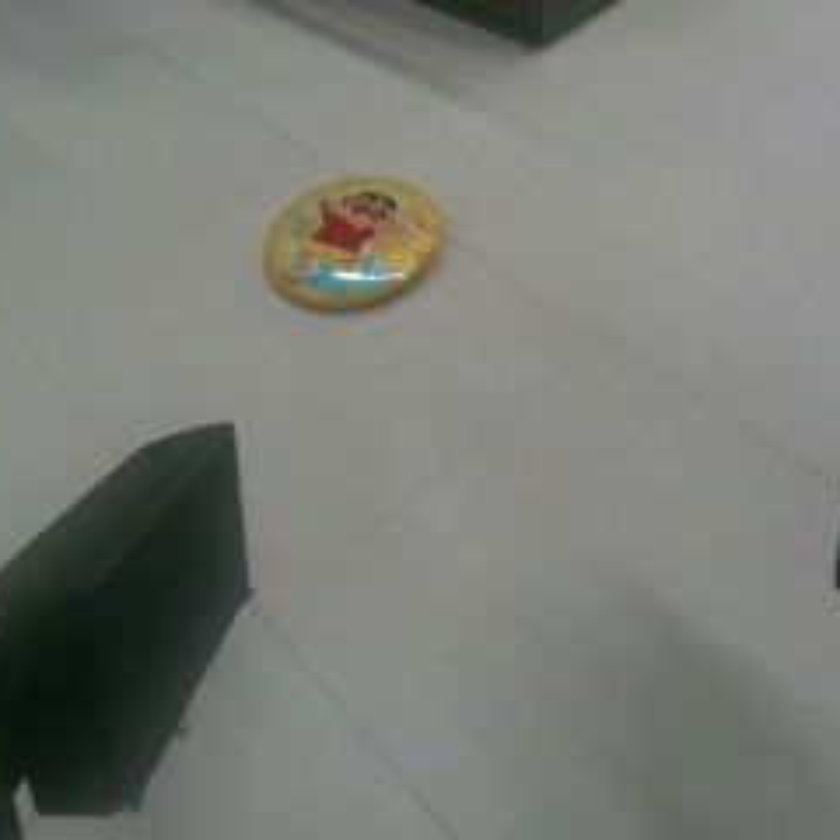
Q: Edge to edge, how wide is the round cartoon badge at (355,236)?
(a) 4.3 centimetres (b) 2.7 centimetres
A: a
